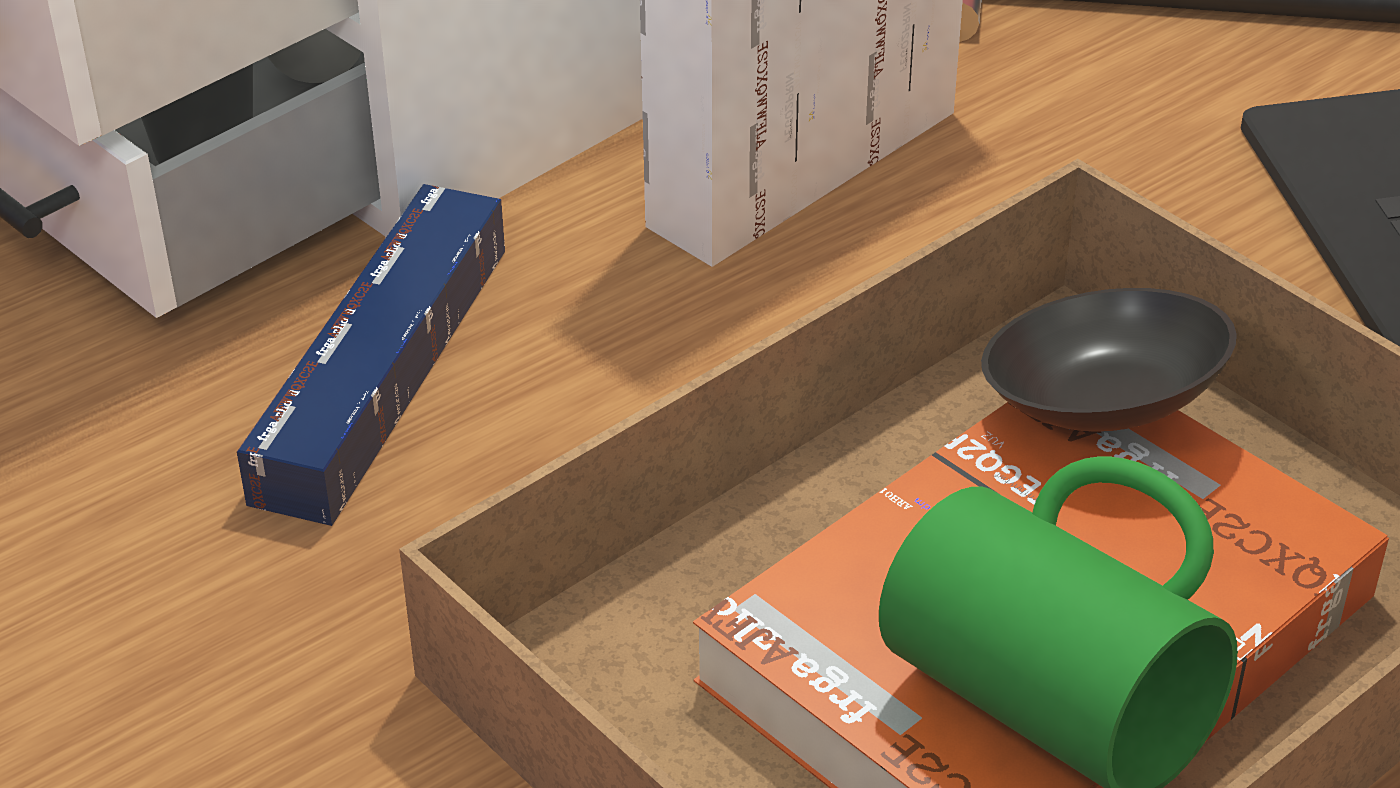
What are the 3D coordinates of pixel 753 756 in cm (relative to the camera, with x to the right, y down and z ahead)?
(2.2, 14.6, 95.9)

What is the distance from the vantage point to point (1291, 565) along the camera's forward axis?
0.988m

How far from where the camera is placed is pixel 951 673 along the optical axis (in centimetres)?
89.4

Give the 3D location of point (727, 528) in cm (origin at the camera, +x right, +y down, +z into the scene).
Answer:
(1.2, 6.0, 105.8)

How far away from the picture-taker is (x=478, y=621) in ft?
3.012

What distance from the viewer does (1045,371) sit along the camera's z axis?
1076mm

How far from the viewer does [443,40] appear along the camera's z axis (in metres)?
1.162

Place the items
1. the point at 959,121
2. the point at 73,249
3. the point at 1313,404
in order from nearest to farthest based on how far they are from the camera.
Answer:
the point at 1313,404
the point at 73,249
the point at 959,121

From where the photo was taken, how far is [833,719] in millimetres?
927

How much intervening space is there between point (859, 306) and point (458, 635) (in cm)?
25.2

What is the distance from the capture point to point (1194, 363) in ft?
3.453

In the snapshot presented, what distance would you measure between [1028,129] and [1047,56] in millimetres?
74

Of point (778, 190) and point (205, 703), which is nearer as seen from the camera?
point (205, 703)

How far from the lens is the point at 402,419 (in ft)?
3.667

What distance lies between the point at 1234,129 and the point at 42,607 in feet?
2.211

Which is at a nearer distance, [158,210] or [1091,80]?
[158,210]

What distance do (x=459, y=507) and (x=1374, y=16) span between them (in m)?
0.629
